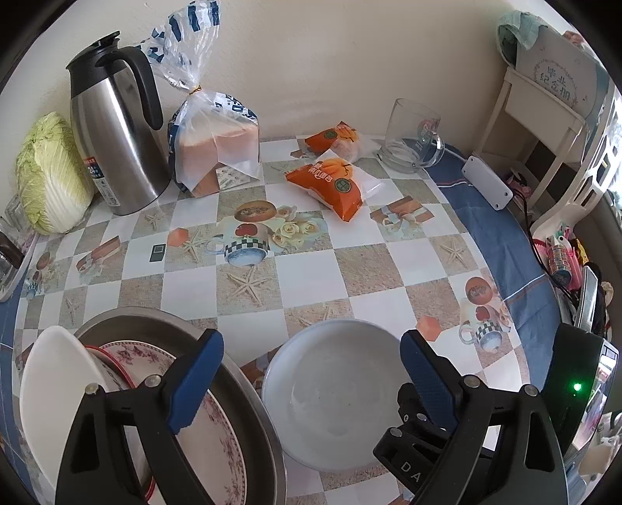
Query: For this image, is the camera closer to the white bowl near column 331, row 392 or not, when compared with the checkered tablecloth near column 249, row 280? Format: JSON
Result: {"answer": true}
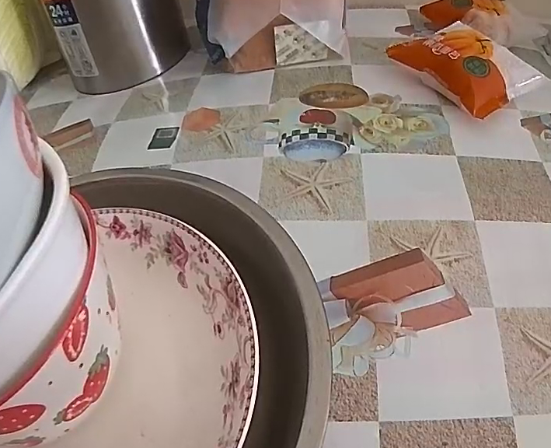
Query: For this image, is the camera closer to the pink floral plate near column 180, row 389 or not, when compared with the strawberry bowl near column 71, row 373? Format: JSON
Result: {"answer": false}
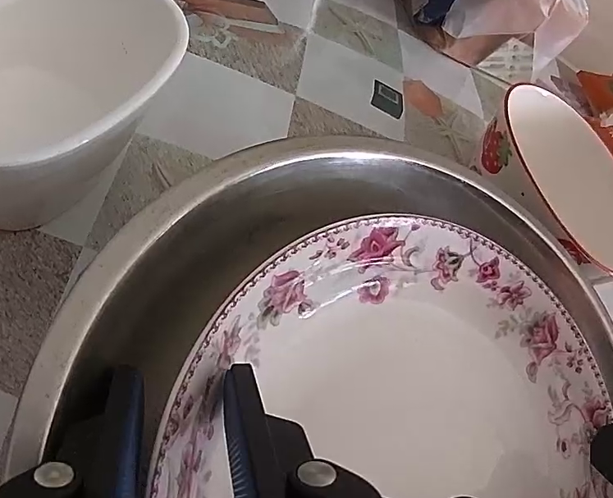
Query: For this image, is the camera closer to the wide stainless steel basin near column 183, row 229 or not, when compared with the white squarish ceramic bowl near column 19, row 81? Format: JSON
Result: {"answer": true}
